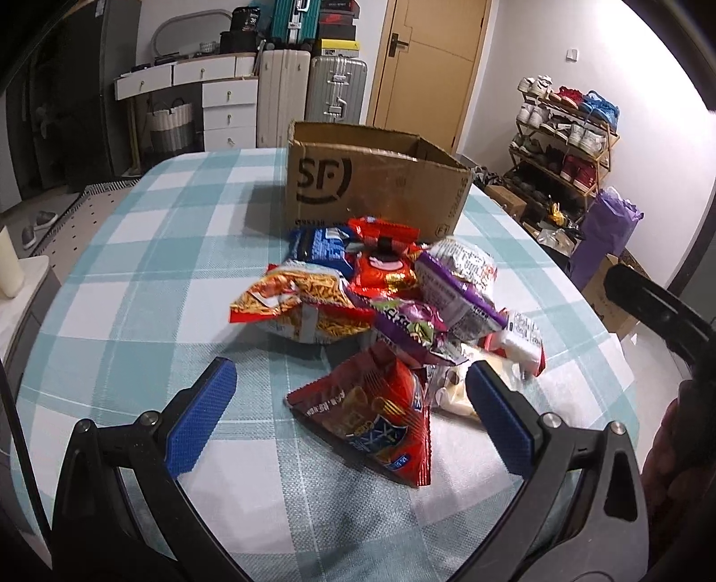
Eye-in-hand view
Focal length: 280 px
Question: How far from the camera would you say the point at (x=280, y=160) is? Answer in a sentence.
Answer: The camera's distance to the point at (x=280, y=160) comes out to 19.3 in.

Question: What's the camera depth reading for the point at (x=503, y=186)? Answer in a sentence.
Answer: The point at (x=503, y=186) is at a depth of 64.3 in.

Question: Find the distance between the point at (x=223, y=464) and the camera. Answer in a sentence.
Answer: From the lens, the point at (x=223, y=464) is about 5.0 in away.

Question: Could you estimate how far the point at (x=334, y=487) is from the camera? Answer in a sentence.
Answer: The picture puts the point at (x=334, y=487) at a depth of 5.1 in.

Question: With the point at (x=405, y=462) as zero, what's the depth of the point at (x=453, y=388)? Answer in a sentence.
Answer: The depth gap between the point at (x=405, y=462) and the farther point at (x=453, y=388) is 1.7 in.

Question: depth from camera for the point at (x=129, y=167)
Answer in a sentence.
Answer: The point at (x=129, y=167) appears at a camera distance of 54.4 in.

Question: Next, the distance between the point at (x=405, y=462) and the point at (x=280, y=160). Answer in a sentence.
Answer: From the point at (x=405, y=462) to the point at (x=280, y=160) it is 20.5 in.

